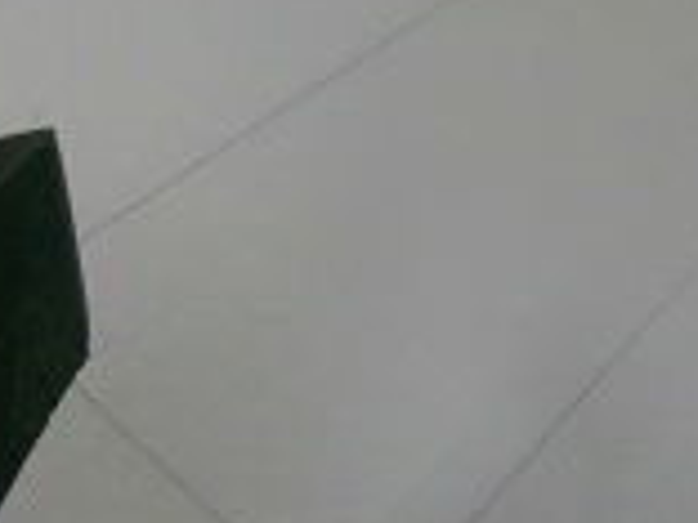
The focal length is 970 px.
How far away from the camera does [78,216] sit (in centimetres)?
19.4

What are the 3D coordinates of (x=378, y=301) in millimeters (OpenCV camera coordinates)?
(6, 7, 179)

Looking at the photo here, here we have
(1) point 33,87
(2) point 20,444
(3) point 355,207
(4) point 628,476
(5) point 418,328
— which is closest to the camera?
(2) point 20,444

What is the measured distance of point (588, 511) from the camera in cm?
15.1

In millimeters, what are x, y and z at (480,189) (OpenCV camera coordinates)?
(28, -15, 199)

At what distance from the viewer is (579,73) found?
0.735ft

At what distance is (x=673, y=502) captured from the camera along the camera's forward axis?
0.15m

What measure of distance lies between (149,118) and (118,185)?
0.02 meters

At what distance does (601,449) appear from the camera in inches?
6.24

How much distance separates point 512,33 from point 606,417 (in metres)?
0.11

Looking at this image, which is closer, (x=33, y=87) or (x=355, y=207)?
(x=355, y=207)

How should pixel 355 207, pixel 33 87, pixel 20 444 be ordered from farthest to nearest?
1. pixel 33 87
2. pixel 355 207
3. pixel 20 444

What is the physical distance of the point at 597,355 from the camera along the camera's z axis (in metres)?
0.17

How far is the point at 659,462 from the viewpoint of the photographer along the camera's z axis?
0.514 feet

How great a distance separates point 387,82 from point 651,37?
68 millimetres

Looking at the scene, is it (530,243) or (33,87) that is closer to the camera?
(530,243)

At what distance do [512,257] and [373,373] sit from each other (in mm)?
38

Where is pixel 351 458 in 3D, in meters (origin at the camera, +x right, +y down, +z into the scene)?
(0.001, 0.032, 0.158)

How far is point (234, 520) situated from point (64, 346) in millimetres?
64

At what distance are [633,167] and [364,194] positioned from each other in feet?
0.19

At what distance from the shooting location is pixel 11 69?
22.4 centimetres

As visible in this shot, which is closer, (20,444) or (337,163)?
(20,444)

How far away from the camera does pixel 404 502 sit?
15.3cm
